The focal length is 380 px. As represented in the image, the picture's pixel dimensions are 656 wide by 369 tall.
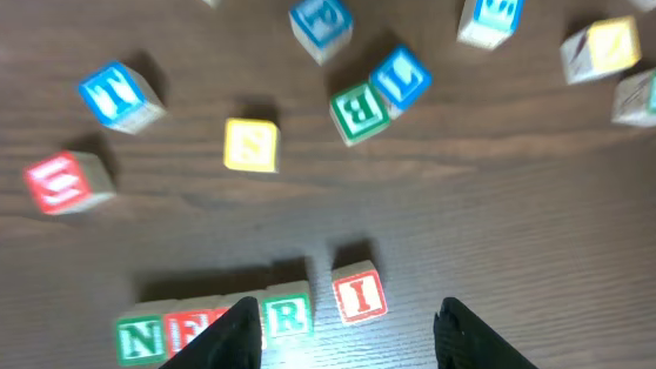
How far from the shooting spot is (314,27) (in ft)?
0.79

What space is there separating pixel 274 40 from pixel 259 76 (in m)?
0.03

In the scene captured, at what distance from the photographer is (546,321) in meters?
0.28

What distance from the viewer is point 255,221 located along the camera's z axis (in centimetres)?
27.1

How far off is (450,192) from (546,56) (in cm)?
12.4

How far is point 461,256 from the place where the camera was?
275 millimetres

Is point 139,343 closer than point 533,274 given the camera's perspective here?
Yes

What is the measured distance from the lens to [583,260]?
27.6cm

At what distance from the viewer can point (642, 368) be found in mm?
278

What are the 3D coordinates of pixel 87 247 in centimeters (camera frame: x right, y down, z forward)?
(-16.6, 4.4, 26.9)

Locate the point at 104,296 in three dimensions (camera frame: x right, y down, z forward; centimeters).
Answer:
(-15.5, 7.8, 27.0)

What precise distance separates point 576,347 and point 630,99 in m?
0.19

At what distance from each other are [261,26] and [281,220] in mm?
137

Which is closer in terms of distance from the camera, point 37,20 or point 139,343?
point 139,343

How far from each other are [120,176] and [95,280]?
0.07 metres

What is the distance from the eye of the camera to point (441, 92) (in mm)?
273

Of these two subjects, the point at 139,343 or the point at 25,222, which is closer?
the point at 139,343

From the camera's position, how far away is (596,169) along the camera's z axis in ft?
0.91

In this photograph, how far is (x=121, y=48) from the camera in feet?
0.88

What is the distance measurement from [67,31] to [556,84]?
35.0 cm

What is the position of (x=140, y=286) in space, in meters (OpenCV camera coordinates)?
(-0.130, 0.071, 0.270)
